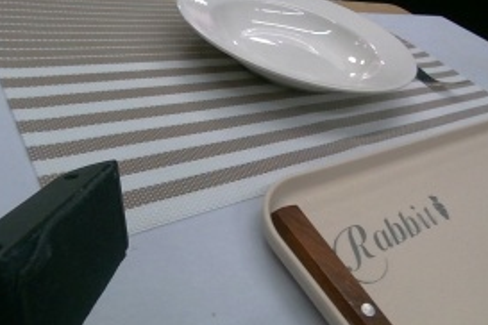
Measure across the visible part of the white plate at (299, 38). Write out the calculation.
Actual size ~ 19.8 cm
Opposite edges: (177, 2), (413, 75)
Apparent size = sqrt((413 - 177)**2 + (75 - 2)**2) = 247 px
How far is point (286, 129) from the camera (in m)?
0.270
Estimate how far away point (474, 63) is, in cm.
51.6
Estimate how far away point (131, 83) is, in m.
0.262
